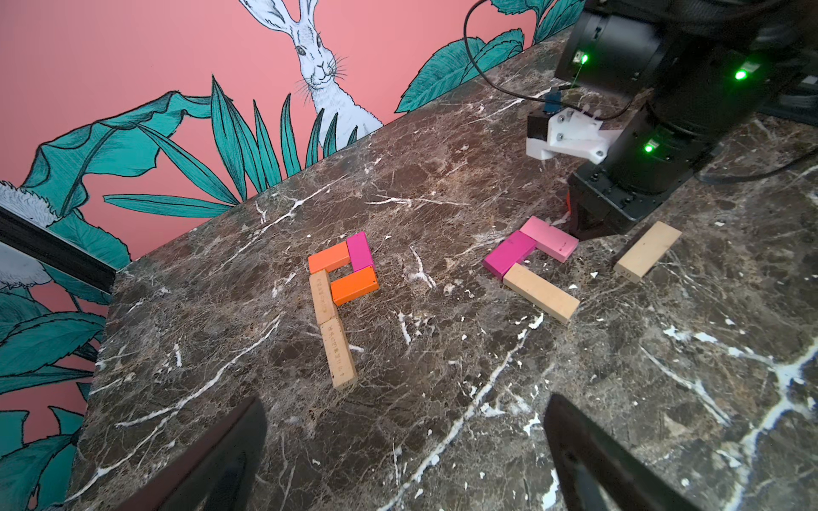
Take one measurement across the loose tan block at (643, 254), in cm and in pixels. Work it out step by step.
True span ≈ 7.9 cm
Edges: (623, 276), (671, 226)
Apparent span = sqrt((671 - 623)^2 + (276 - 226)^2) = 69 px
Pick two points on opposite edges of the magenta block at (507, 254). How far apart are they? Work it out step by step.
True span ≈ 6.5 cm
Edges: (489, 270), (529, 236)
Apparent span = sqrt((529 - 489)^2 + (270 - 236)^2) = 52 px
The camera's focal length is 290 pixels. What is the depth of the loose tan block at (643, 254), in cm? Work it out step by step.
Distance from the camera = focal length * true span / apparent span = 290 * 7.9 / 69 = 33.2 cm
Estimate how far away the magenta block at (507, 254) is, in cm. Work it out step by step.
Distance from the camera = focal length * true span / apparent span = 290 * 6.5 / 52 = 36.2 cm
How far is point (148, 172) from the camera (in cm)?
49.1
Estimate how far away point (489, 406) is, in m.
0.277
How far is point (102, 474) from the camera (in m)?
0.327
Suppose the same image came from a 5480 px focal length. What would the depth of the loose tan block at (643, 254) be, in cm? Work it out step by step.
Distance from the camera = focal length * true span / apparent span = 5480 * 7.9 / 69 = 627.4 cm
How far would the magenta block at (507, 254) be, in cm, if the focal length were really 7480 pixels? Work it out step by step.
Distance from the camera = focal length * true span / apparent span = 7480 * 6.5 / 52 = 935.0 cm
